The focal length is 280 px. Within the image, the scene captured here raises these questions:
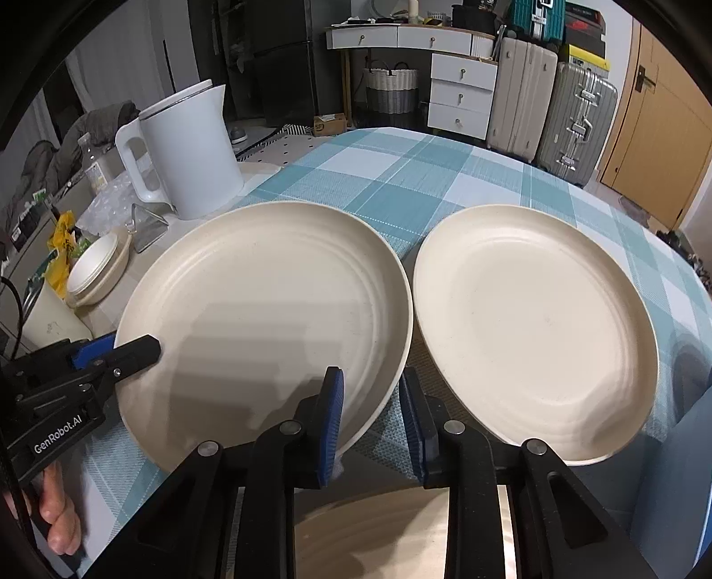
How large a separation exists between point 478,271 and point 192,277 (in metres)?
0.232

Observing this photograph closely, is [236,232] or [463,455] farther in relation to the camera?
[236,232]

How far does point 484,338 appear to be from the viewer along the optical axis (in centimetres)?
15.8

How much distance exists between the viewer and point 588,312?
0.532 ft

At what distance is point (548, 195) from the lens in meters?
0.289

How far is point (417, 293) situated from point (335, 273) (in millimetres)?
65

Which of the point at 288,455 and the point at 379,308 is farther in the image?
the point at 379,308

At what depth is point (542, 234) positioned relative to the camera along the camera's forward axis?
0.209 metres

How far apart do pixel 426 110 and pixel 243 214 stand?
1.813m

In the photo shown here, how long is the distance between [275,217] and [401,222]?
0.384ft

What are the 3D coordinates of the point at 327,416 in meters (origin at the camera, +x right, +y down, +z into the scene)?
(-0.010, 0.040, 0.080)

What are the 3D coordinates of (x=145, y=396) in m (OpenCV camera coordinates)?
(-0.142, 0.067, 0.132)

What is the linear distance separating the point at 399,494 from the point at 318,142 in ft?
6.149

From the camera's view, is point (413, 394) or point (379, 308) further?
point (379, 308)

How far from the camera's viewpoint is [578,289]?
176 millimetres

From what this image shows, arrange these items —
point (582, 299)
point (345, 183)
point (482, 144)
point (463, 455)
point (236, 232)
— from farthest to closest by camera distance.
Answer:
point (482, 144)
point (345, 183)
point (236, 232)
point (582, 299)
point (463, 455)

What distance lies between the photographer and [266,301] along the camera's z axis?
7.49 inches

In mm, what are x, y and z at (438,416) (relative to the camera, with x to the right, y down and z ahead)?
(27, 41, 79)

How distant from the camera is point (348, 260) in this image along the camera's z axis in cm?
20.1

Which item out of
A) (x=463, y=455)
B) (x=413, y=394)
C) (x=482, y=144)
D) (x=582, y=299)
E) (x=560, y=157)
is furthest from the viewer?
(x=482, y=144)

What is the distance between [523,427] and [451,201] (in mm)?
239

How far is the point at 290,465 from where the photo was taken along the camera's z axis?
6.3cm

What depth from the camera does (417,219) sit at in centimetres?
26.0
